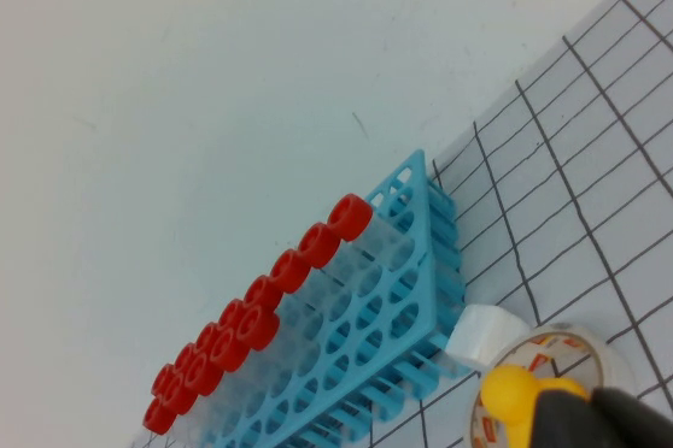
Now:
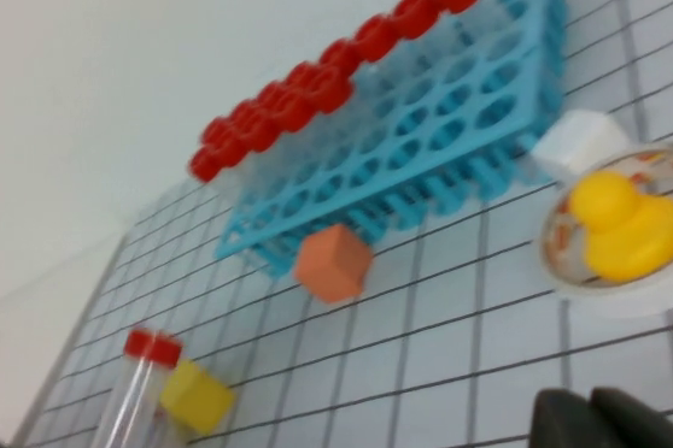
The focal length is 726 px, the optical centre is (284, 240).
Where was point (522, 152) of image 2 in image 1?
[439, 349]
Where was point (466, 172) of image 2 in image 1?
[396, 376]
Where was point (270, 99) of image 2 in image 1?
[208, 342]
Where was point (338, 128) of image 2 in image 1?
[273, 356]
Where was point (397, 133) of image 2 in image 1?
[328, 350]
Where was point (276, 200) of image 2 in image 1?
[233, 435]
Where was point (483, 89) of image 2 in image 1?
[391, 298]
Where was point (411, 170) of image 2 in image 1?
[346, 386]
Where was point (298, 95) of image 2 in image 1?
[231, 336]
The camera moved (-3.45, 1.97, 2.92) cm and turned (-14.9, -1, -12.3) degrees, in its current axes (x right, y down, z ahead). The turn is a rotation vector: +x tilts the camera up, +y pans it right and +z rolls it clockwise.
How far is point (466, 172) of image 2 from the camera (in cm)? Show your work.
In image 1: (396, 376)
Lens distortion: small
Corrected for the turn = (396, 376) rotated by (14.9, 1, 12.3) degrees = (396, 209)
Parallax in x = 396 - 466 = -70 px
Pixels from centre = 396 - 284 = 112 px
Depth = (focal length * move right - pixels from centre * move ahead) / parallax = (726 * (-3.45) - 112 * 2.92) / (-70) = (-2504.7 - 327.04) / (-70) = -2831.74 / (-70) = 40.5 cm
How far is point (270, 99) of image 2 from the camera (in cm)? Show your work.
In image 1: (208, 342)
Lens distortion: small
Corrected for the turn = (208, 342) rotated by (14.9, 1, 12.3) degrees = (221, 136)
Parallax in x = 221 - 270 = -49 px
Pixels from centre = 221 - 284 = -63 px
Depth = (focal length * move right - pixels from centre * move ahead) / parallax = (726 * (-3.45) - (-63) * 2.92) / (-49) = (-2504.7 - (-183.96)) / (-49) = -2320.74 / (-49) = 47.4 cm
